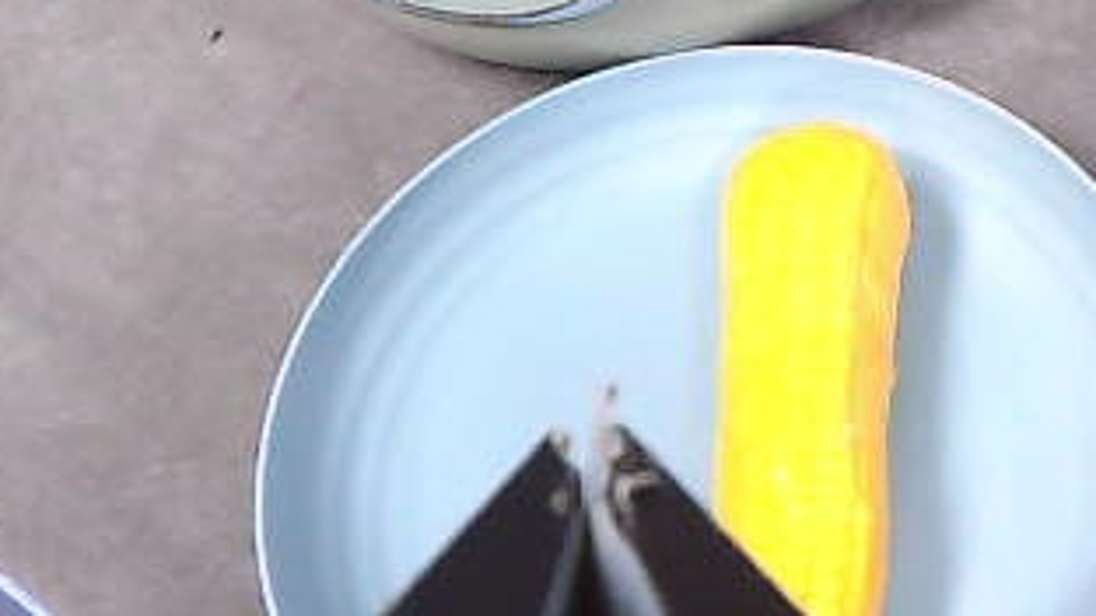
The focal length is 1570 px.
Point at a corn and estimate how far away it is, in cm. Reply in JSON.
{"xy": [817, 222], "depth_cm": 34.1}
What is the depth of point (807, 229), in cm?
34.1
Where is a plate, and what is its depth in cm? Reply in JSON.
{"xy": [544, 267], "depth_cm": 38.9}
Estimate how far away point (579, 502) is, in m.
0.114
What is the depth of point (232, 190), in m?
0.437
